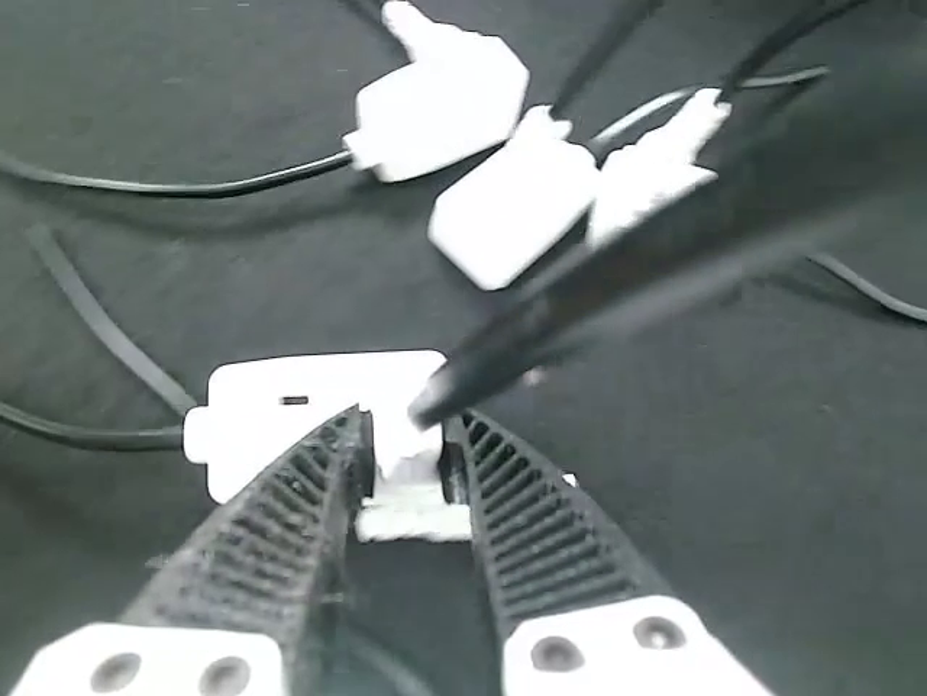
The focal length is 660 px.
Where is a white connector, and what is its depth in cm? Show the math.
Pixel: (449, 105)
Opposite edges: (417, 176), (461, 30)
Size in pixels = sqrt((461 - 417)^2 + (176 - 30)^2) = 152 px
Physical size: about 5.1 cm
Depth = focal length * physical size / size in pixels = 660 * 5.1 / 152 = 22.1 cm
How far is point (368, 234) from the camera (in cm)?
20.6
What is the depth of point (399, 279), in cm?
20.2
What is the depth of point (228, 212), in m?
0.202
